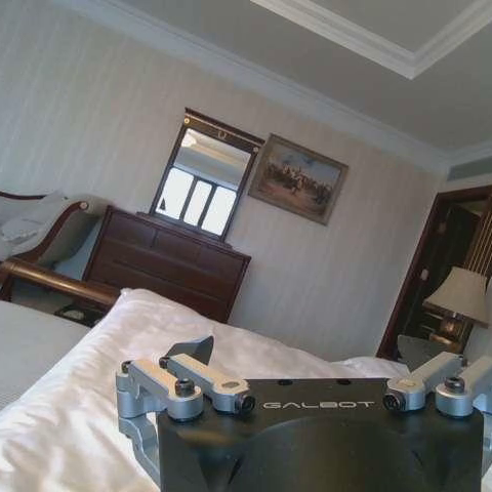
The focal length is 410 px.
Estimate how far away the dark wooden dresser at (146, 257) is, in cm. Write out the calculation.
Physical span ≈ 113.1 cm
Edge pixels: (97, 242), (239, 285)
Span in pixels = √((239 - 97)² + (285 - 242)²) = 148 px
Distance from the camera = focal length × physical span / span in pixels = 410 × 113.1 / 148 = 313.3 cm
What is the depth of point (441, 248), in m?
3.880
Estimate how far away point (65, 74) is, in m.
3.365
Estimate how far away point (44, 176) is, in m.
3.379
